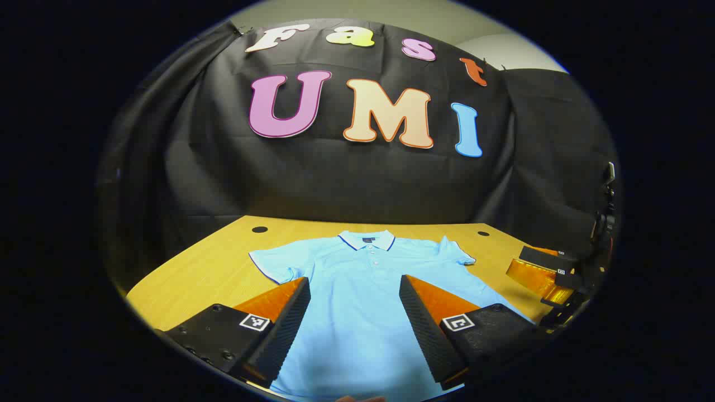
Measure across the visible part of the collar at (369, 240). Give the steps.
Real size ≈ 14.0 cm
Opposite edges: (343, 240), (394, 240)
Size in pixels = 394 - 343 = 51 px
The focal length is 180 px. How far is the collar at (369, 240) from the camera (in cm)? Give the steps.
Depth = focal length · real size / size in pixels = 180 · 14.0 / 51 = 49.4 cm
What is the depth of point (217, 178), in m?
0.540
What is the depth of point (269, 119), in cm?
51.3
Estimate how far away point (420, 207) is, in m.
0.642
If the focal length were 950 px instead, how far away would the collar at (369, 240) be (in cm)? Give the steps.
Depth = focal length · real size / size in pixels = 950 · 14.0 / 51 = 260.8 cm
